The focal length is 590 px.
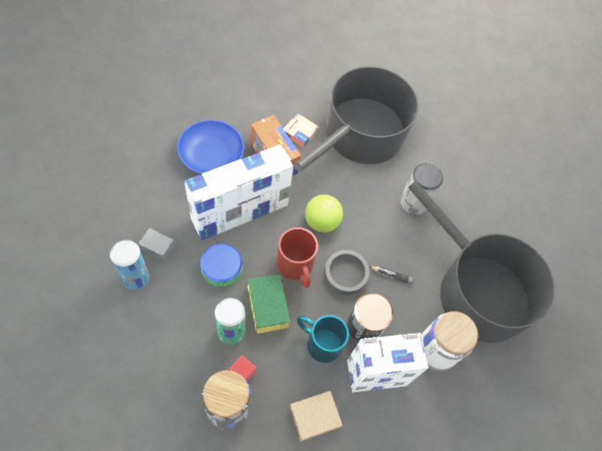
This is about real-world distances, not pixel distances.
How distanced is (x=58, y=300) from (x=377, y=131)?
0.807 m

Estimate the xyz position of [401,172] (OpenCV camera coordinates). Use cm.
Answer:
(23.8, -12.6, 138.7)

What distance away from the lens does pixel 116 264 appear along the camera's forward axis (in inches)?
42.80

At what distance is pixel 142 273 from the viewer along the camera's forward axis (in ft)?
3.796

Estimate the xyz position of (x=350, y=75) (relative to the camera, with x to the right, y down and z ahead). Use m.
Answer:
(0.116, -0.351, 1.376)

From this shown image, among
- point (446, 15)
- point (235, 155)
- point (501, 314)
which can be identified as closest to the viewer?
point (501, 314)

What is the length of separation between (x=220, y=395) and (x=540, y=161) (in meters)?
0.959

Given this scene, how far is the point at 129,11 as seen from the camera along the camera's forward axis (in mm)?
1536

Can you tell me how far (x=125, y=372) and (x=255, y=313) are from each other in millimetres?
269

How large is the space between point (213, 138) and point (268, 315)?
0.459 m

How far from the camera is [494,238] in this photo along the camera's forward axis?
1.216 metres

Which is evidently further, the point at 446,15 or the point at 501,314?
the point at 446,15

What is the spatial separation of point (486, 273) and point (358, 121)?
1.552ft

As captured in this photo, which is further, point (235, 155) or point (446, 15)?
point (446, 15)

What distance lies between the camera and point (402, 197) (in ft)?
4.342

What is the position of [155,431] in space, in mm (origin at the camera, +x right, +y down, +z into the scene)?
(-267, 379, 1087)

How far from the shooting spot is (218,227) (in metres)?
1.248

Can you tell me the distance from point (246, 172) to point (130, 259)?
0.275 metres

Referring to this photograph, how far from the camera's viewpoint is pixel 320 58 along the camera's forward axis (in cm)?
152.1

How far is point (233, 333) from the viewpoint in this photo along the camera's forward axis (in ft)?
3.597

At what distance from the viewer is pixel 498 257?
50.42 inches

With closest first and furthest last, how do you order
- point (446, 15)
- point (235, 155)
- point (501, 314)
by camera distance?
1. point (501, 314)
2. point (235, 155)
3. point (446, 15)
